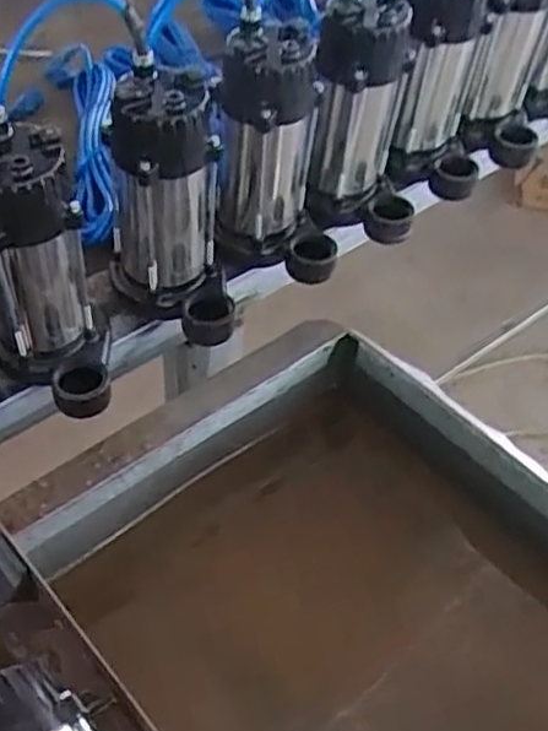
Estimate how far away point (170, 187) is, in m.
0.705
